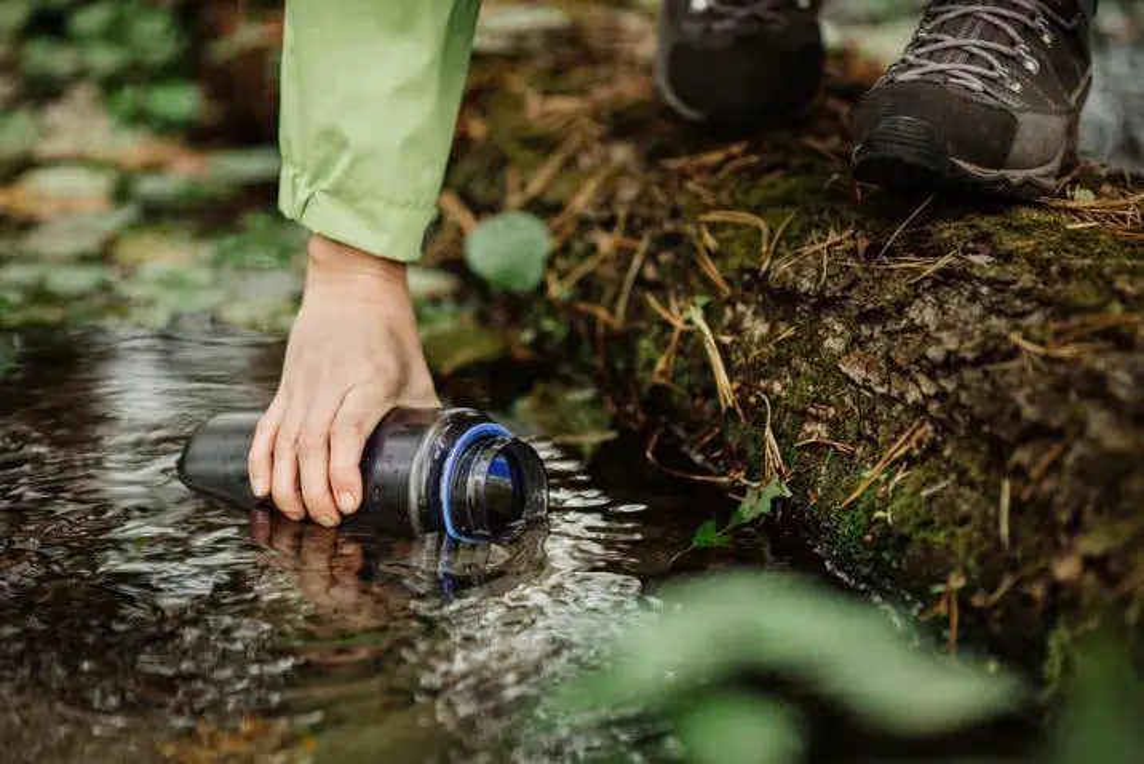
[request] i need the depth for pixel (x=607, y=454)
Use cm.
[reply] ~138.3 centimetres
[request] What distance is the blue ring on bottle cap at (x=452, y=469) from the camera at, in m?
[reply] ~1.183 metres
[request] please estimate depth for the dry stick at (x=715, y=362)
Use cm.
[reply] ~136.6 centimetres
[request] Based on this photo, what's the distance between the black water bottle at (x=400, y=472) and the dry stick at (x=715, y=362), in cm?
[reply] ~26.4 centimetres
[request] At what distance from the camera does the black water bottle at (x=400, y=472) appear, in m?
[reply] ~1.191 metres
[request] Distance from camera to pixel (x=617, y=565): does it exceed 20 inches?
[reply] yes
